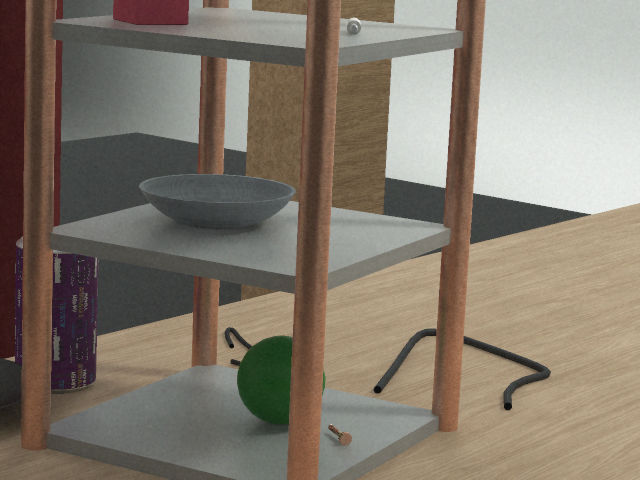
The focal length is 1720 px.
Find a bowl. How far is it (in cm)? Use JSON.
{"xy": [217, 193], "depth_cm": 132.8}
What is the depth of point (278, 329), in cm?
161.0
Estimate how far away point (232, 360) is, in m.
1.488
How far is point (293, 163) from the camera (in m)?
4.395
